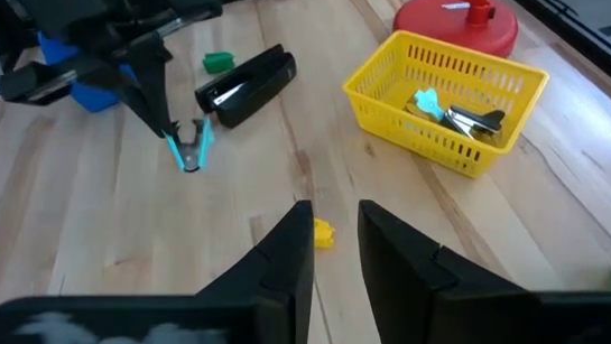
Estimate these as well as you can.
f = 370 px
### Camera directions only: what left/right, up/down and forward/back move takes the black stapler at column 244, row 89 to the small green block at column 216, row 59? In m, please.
left 0.046 m / up 0.049 m / forward 0.061 m

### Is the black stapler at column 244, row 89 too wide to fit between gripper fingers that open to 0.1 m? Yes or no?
no

